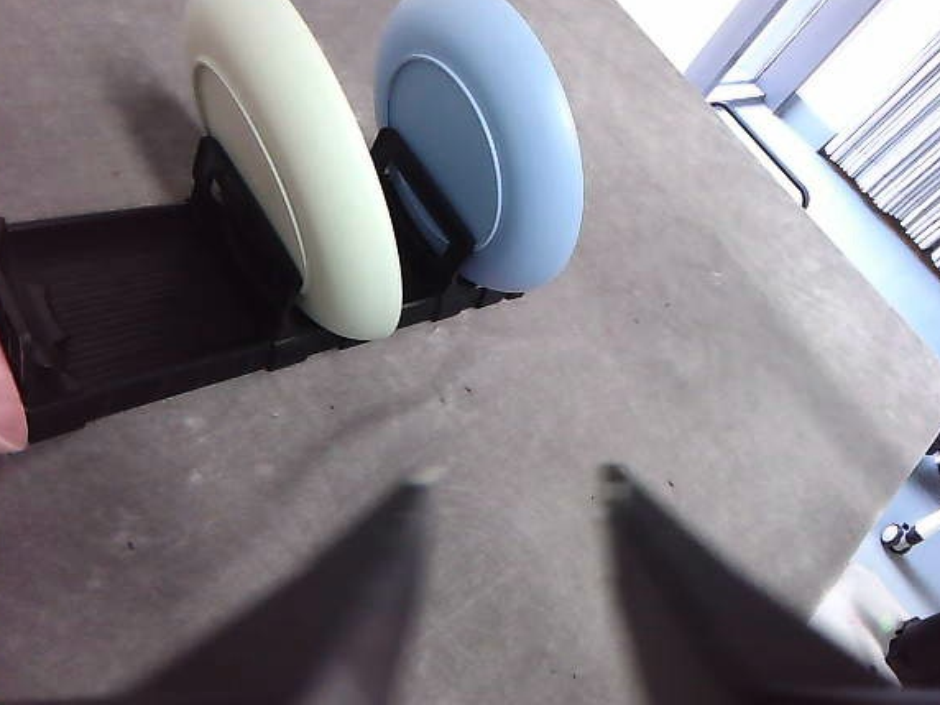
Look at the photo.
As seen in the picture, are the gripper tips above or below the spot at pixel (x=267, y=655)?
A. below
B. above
B.

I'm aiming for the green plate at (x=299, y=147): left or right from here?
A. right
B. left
B.

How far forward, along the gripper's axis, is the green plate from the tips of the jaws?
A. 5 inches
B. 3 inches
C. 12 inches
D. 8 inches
D.

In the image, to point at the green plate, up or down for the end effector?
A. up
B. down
A.

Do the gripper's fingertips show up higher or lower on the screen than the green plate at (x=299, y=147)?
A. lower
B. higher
A.

